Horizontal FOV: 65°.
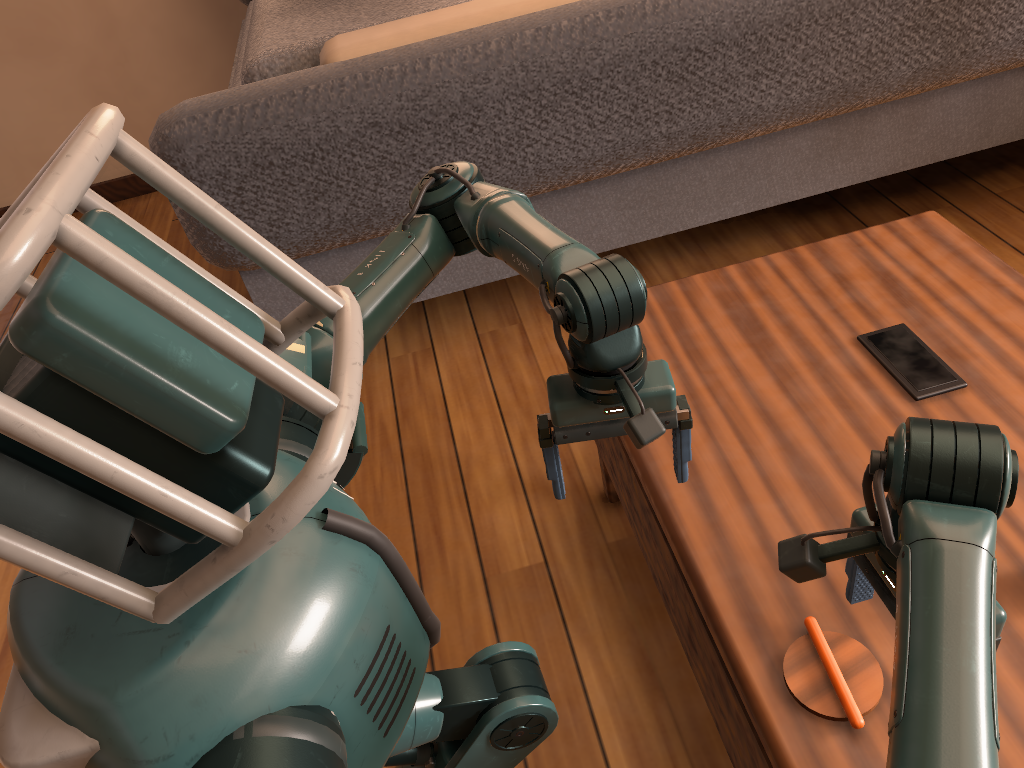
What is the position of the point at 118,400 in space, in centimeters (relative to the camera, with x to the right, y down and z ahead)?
(-19.1, 0.8, 39.0)

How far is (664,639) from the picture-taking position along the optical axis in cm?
145.7

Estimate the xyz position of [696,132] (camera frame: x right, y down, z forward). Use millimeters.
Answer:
(421, -573, 1828)

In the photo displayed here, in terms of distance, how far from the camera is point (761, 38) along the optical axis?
1717 mm

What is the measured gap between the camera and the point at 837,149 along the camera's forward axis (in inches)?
79.38

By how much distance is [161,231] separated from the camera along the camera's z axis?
10.351 feet

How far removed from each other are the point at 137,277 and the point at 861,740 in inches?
31.52

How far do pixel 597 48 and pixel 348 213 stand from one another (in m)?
0.636

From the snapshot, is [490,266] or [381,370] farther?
[381,370]

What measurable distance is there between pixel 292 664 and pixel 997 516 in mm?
427

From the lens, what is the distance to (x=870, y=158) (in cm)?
205.2

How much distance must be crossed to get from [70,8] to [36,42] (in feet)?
0.646

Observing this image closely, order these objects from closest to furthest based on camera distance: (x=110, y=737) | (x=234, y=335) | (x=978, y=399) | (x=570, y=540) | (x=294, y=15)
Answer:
(x=234, y=335), (x=110, y=737), (x=978, y=399), (x=570, y=540), (x=294, y=15)

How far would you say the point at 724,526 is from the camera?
103.5 centimetres

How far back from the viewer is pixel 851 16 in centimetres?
172.8

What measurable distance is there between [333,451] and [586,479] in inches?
55.92

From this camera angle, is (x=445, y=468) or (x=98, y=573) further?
(x=445, y=468)

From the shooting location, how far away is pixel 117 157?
0.407m

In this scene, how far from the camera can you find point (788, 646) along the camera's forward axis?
2.944 ft

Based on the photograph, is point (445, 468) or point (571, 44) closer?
point (571, 44)

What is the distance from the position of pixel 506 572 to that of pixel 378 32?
1175mm

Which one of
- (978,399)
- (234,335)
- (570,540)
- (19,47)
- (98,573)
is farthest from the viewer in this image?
(19,47)

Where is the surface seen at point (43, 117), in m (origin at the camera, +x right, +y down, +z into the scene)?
(-1.911, -1.087, 3.272)
